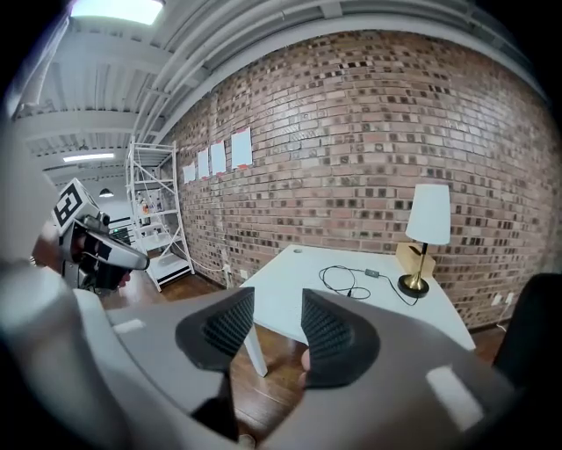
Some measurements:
how far away is the surface at (x=322, y=213) from the camera in this shot
77.6 cm
Camera-to-tabletop at (x=289, y=282) range?
50.7 cm
How far away does the surface at (x=278, y=303) sit from the point where this was shot?
39.9 cm
how far away is the surface at (x=257, y=218) from the camera in this shot
101.2 cm
Depth ordering question: the surface at (x=165, y=293) in front of the surface at (x=226, y=155) relative to the camera? Yes or no?
No
Need to know the nearer one: the surface at (x=335, y=107) or the surface at (x=370, y=275).
The surface at (x=370, y=275)
I'm wondering how far the surface at (x=257, y=218) is from the tabletop at (x=289, y=282).
61.2 cm
